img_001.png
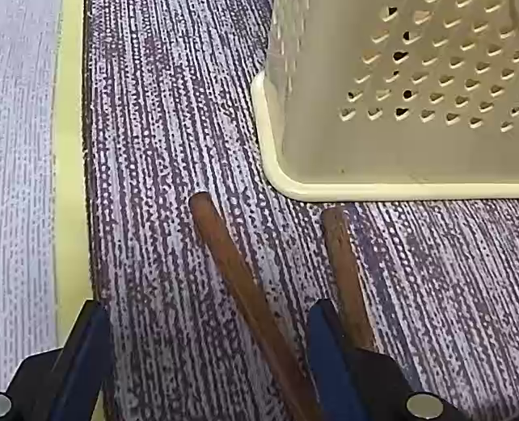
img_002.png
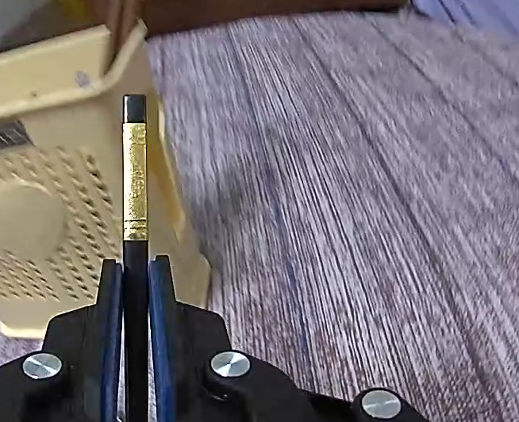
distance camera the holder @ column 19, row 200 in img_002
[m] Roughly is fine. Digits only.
0.19
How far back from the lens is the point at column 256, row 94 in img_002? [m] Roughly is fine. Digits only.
0.45
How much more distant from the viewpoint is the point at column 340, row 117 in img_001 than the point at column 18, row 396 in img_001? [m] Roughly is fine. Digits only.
0.06
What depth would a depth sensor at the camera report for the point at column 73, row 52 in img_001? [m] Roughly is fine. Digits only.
0.19
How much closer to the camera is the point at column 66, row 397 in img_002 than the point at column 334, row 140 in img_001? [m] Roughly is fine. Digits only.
0.07
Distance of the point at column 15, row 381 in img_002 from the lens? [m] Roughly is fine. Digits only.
0.07
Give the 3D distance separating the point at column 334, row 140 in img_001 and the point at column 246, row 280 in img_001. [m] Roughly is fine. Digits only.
0.05
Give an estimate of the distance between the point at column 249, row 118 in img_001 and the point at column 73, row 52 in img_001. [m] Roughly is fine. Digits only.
0.08
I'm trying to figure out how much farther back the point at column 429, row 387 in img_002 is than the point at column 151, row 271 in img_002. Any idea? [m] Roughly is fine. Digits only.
0.10
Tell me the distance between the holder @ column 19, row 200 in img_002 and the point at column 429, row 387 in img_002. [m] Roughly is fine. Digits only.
0.21
